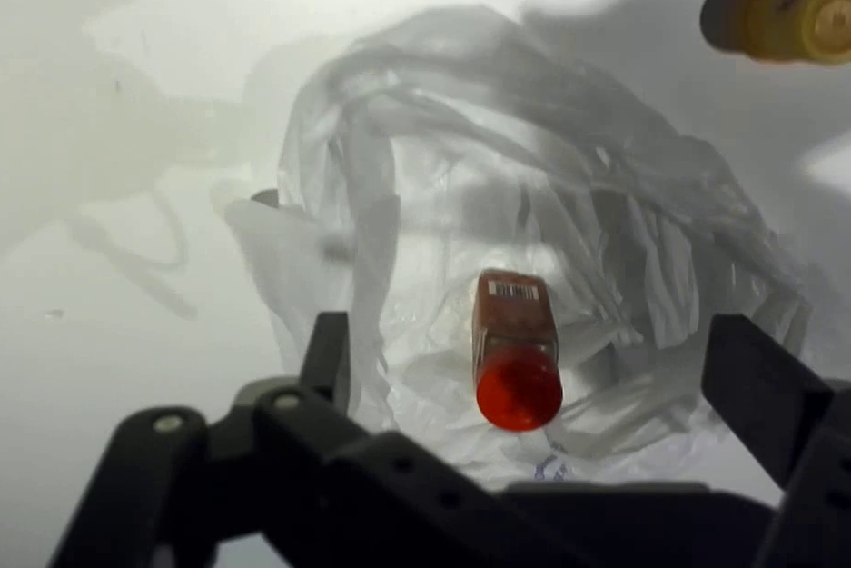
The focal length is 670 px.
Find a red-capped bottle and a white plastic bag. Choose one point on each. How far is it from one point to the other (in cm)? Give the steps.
Red-capped bottle: pixel (516, 337), depth ≈ 36.7 cm
White plastic bag: pixel (476, 160), depth ≈ 40.2 cm
Offset in the image plane ≈ 10.4 cm
Depth offset = 40.2 - 36.7 = 3.5 cm
Straight-line distance = √(offset in the image plane² + depth offset²) = √(10.4² + 3.5²) = 11.0 cm
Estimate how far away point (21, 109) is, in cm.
41.5
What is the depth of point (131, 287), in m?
0.47
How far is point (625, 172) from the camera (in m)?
0.39
